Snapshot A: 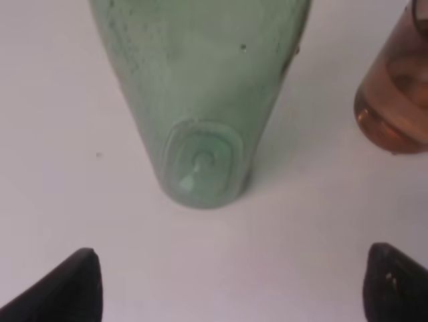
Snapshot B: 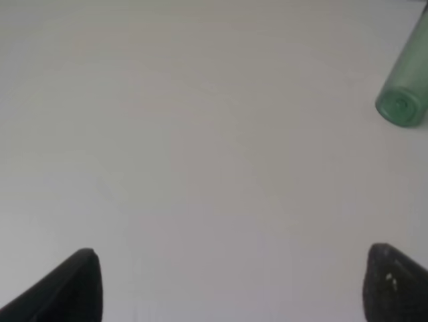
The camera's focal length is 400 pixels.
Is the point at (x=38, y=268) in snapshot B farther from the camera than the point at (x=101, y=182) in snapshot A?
yes
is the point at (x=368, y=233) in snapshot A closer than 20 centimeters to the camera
no
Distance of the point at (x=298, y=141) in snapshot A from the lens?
26.7 centimeters
